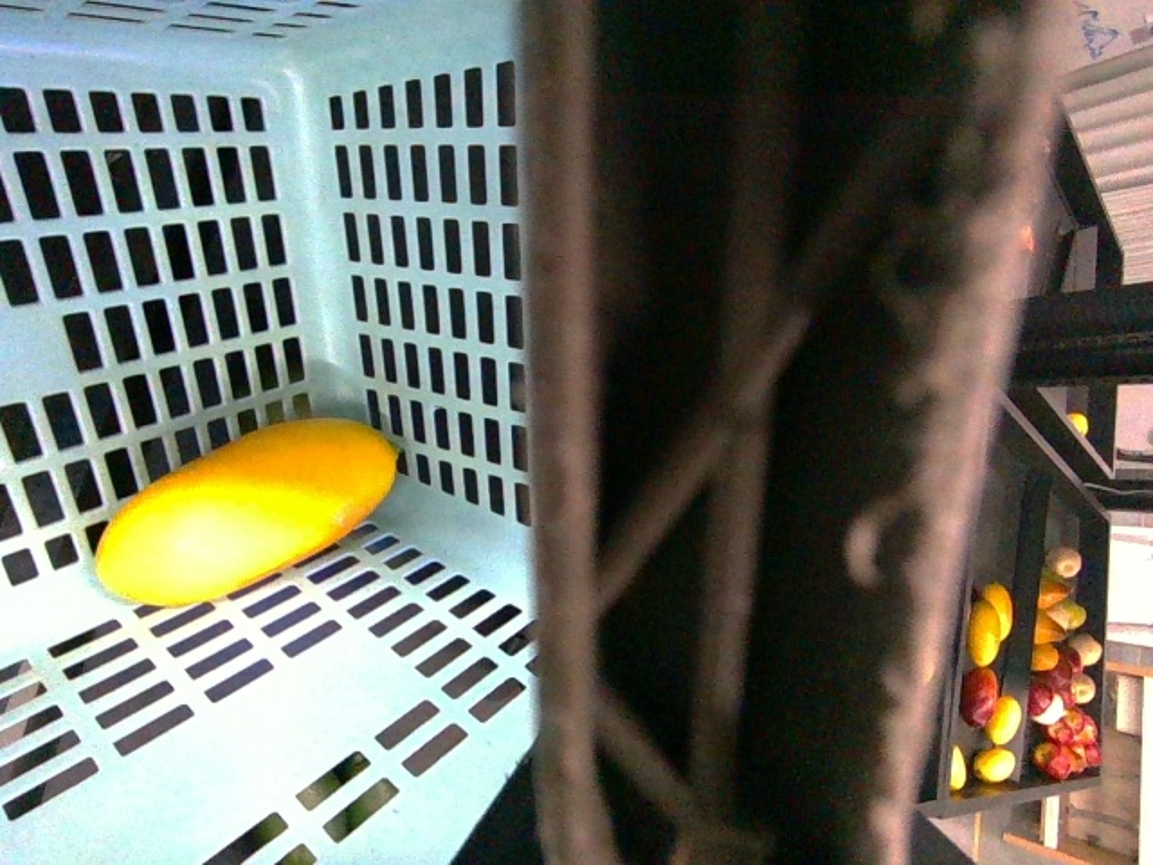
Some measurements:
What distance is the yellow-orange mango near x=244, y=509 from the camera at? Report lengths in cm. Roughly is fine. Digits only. 27
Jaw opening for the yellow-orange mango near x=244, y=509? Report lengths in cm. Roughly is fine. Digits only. 5
